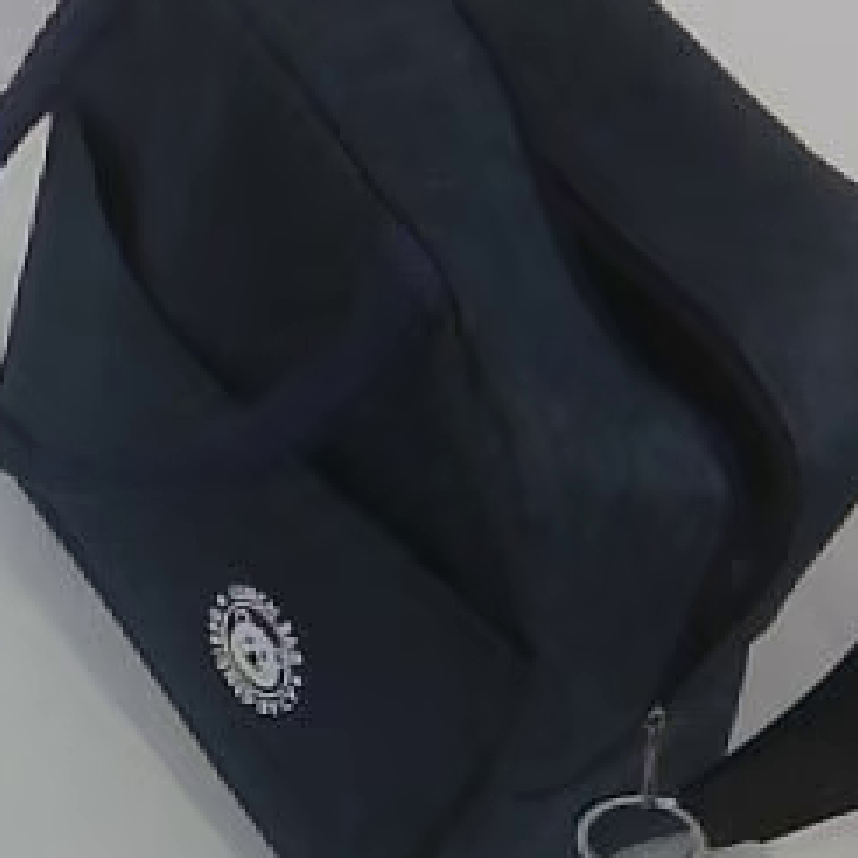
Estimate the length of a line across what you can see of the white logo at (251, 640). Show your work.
Physical size ≈ 3.4 cm
Opposite edges: (225, 588), (288, 713)
Apparent size = √((288 − 225)² + (713 − 588)²) = 140 px
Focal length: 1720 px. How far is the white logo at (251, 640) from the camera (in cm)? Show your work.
Depth = focal length × physical size ÷ apparent size = 1720 × 3.4 ÷ 140 = 41.8 cm
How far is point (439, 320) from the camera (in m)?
0.322
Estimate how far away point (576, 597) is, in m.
0.338
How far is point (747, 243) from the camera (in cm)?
35.5
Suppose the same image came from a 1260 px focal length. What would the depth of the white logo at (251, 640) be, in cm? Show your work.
Depth = focal length × physical size ÷ apparent size = 1260 × 3.4 ÷ 140 = 30.6 cm
